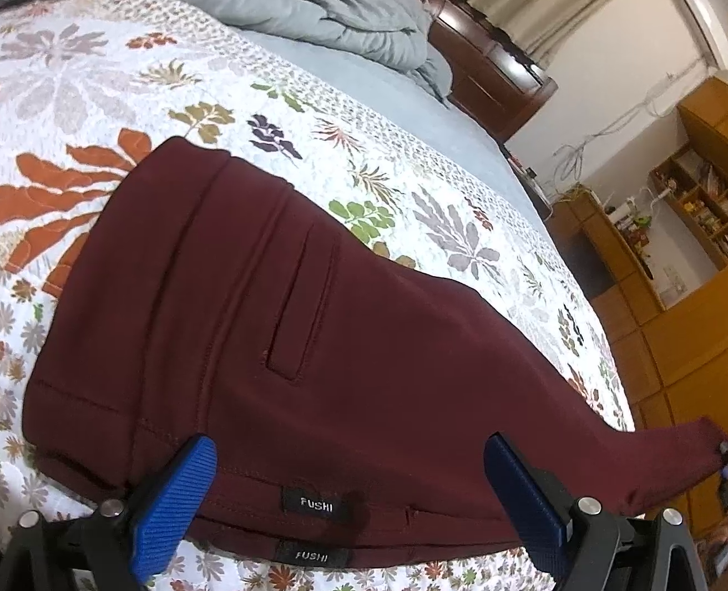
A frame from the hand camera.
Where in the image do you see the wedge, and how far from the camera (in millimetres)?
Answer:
No wedge in view.
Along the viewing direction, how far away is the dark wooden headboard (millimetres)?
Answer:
Around 1476 millimetres.
